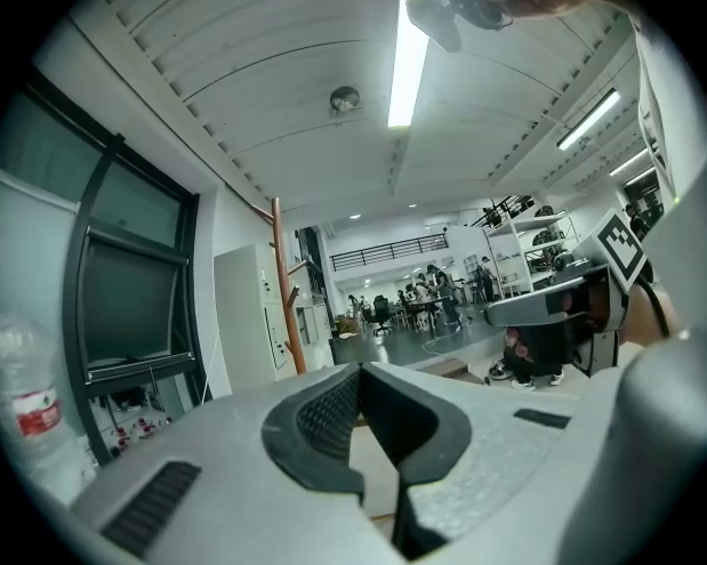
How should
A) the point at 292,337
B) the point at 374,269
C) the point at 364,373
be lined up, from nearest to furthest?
the point at 364,373
the point at 292,337
the point at 374,269

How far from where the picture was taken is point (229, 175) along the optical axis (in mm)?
1349

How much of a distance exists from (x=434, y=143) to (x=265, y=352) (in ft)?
8.86

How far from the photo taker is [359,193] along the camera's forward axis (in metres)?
2.48

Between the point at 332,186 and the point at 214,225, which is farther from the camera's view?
the point at 332,186

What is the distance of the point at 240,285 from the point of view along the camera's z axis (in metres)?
1.11

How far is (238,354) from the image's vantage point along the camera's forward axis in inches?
41.18

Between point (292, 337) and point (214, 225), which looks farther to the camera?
point (214, 225)

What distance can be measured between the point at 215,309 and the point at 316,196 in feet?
6.57

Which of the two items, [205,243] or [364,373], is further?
[205,243]

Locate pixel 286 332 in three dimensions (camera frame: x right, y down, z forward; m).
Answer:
(-0.549, 0.412, 1.330)

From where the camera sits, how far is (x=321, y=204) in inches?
98.48

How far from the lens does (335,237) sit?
4669 millimetres

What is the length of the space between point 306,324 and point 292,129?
2009 mm

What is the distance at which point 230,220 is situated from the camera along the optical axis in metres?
1.45

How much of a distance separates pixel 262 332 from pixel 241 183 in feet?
5.44

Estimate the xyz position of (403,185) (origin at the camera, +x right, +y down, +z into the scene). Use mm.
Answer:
(796, -1540, 2450)

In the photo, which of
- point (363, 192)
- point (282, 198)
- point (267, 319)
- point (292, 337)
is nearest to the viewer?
point (292, 337)

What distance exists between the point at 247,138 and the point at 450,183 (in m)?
2.97

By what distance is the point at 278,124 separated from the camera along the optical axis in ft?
3.68

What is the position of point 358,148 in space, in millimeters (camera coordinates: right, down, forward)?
(48, -1487, 1622)

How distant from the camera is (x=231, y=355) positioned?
104.8 centimetres

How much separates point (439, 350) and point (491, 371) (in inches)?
33.24
